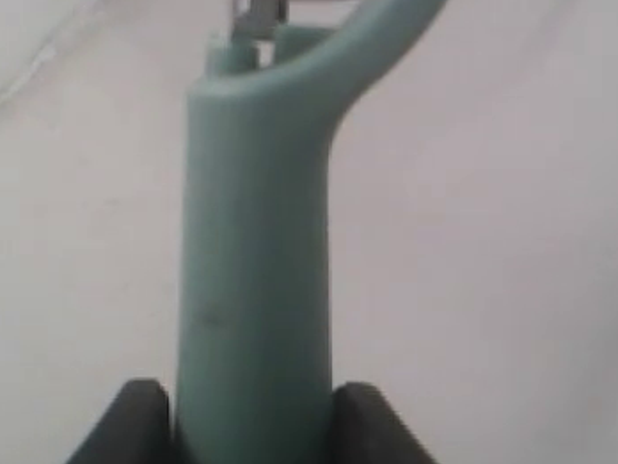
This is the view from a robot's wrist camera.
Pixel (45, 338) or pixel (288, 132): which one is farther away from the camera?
Pixel (45, 338) is farther.
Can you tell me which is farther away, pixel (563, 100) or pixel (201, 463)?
Pixel (563, 100) is deeper.
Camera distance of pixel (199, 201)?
Estimated at 107 mm.
